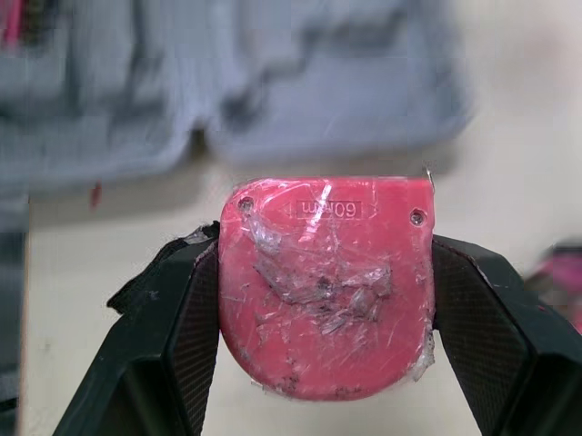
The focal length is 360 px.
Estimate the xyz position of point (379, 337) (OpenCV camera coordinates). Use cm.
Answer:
(2.1, 2.9, 8.6)

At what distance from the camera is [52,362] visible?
5.87 inches

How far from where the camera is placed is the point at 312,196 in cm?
9.4

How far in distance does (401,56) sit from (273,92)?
68 millimetres

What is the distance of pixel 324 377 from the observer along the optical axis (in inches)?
3.35

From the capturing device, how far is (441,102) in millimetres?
171

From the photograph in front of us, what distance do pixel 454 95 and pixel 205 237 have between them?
0.460 ft

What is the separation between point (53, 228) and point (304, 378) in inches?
5.36

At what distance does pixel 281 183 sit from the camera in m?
0.096

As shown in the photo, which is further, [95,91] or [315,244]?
[95,91]

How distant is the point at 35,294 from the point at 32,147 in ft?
0.214

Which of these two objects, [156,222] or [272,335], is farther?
[156,222]

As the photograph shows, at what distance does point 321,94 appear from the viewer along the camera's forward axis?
177 mm

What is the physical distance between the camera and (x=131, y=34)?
17.2cm

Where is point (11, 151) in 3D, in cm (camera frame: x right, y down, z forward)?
(-12.5, -3.0, 15.5)

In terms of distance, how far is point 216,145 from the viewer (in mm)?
161

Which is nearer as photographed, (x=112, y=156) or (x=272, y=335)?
(x=272, y=335)

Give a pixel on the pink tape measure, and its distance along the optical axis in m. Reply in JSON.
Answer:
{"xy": [326, 286], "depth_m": 0.088}
